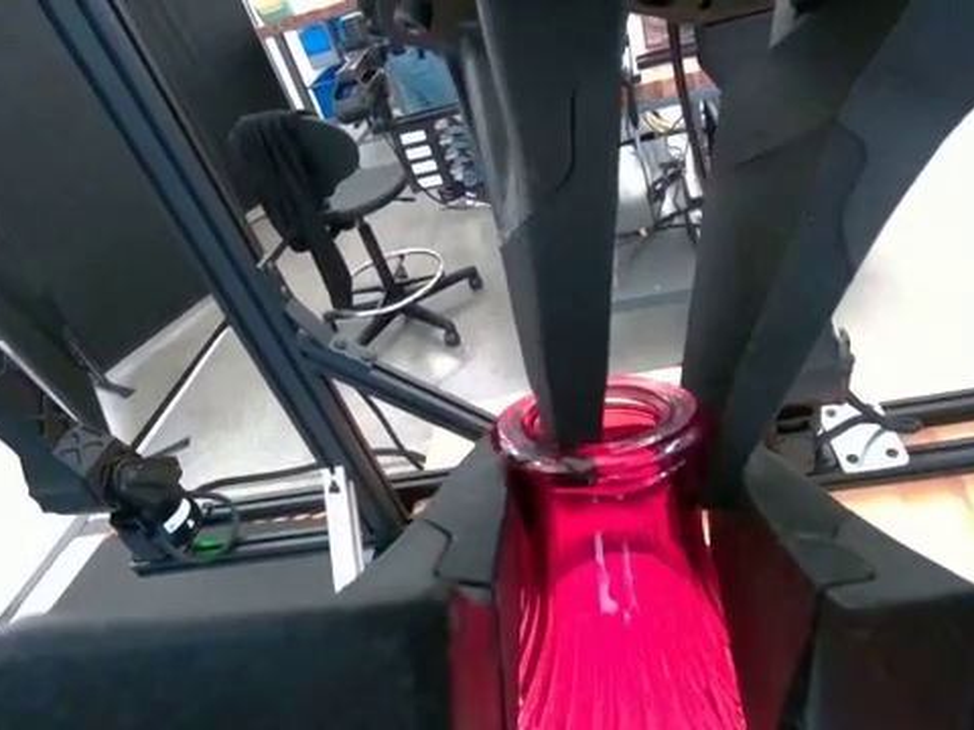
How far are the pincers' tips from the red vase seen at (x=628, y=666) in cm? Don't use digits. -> Three centimetres
